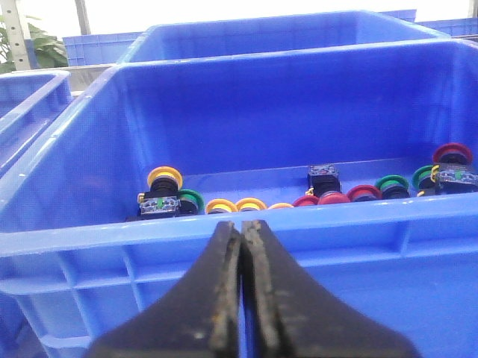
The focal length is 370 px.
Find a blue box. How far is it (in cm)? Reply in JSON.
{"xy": [344, 27], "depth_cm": 70.4}
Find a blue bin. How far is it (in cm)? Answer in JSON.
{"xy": [241, 122], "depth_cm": 45.9}
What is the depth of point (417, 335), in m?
0.21
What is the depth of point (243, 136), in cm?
46.9
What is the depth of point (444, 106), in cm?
46.1
